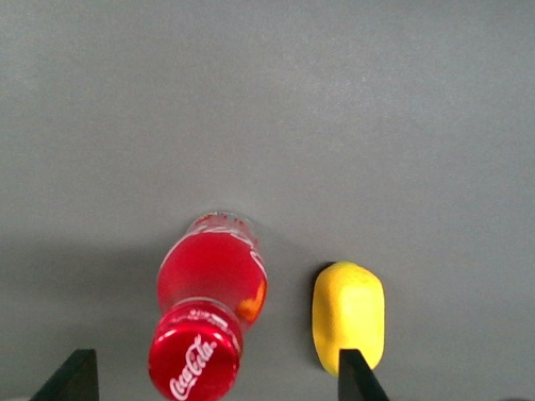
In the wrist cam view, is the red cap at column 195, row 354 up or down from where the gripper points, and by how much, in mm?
Up 19 mm.
